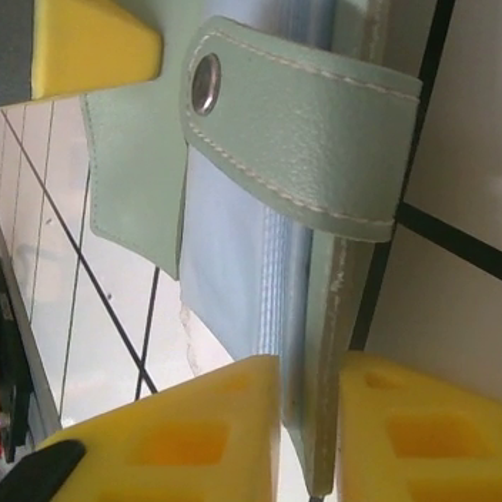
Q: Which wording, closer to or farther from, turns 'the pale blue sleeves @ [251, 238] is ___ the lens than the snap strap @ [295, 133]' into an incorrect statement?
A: closer to
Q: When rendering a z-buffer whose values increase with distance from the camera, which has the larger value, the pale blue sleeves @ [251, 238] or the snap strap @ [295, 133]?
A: the pale blue sleeves
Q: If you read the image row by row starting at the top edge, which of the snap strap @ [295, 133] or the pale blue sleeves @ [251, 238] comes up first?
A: the snap strap
